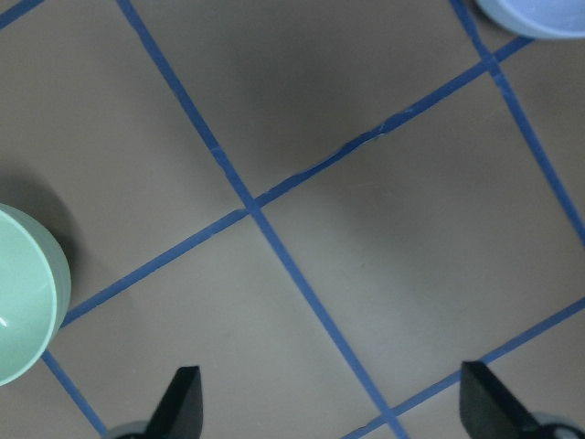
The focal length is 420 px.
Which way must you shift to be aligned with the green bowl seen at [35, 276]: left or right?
Left
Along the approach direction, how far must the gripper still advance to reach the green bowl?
About 20.8 centimeters
